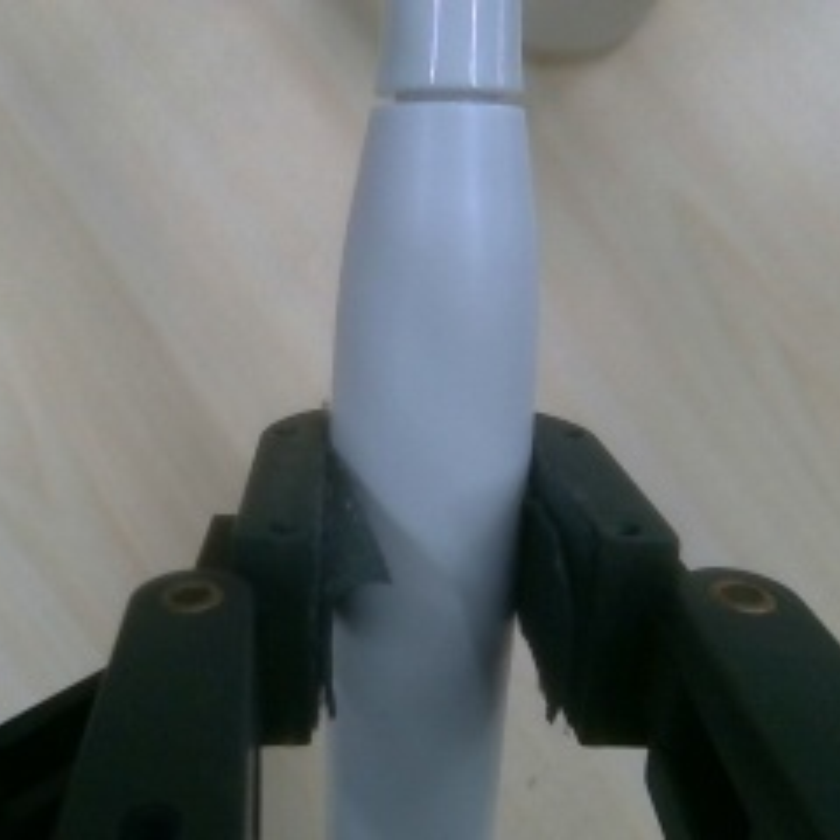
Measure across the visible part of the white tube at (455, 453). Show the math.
True span ≈ 2.1 cm
Endpoints: (340, 452), (525, 454)
Apparent span = √((525 - 340)² + (454 - 452)²) = 185 px
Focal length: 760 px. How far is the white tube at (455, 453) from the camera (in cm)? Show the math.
Distance from the camera = focal length × true span / apparent span = 760 × 2.1 / 185 = 8.6 cm
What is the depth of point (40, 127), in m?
0.205
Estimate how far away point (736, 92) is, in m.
0.228
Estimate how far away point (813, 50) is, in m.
0.233
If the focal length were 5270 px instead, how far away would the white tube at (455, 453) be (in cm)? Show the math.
Distance from the camera = focal length × true span / apparent span = 5270 × 2.1 / 185 = 59.8 cm
